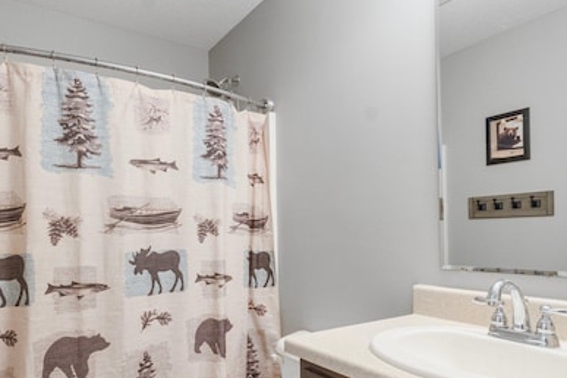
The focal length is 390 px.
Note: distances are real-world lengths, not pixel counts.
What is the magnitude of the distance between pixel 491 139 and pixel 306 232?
36.2 inches

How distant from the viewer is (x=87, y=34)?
94.5 inches

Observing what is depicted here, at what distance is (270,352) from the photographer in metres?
1.96

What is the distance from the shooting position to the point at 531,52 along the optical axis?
1.21 meters

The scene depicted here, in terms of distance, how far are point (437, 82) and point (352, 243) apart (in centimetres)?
69

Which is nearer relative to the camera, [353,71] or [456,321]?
[456,321]

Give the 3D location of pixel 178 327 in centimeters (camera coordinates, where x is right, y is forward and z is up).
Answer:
(-49, 170, -64)

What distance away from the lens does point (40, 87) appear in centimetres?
151

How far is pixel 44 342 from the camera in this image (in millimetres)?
1380

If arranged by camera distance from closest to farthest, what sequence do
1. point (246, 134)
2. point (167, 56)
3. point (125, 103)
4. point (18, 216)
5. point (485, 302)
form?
point (485, 302)
point (18, 216)
point (125, 103)
point (246, 134)
point (167, 56)

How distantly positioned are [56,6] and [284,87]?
1392mm

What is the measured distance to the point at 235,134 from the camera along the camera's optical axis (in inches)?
79.9

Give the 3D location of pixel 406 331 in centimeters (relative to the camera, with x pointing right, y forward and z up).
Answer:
(34, 107, -40)

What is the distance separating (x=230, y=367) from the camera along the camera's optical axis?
72.5 inches

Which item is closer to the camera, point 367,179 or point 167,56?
point 367,179

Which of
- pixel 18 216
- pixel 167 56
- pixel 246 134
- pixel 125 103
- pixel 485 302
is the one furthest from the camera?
pixel 167 56

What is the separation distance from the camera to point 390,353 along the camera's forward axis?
88cm

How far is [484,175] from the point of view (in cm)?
128

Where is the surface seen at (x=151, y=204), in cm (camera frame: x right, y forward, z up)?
(-59, 170, -8)

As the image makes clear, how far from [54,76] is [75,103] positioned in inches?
4.6

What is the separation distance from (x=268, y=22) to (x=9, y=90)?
134cm

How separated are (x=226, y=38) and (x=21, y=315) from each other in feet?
6.62

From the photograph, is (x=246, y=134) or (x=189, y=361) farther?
(x=246, y=134)
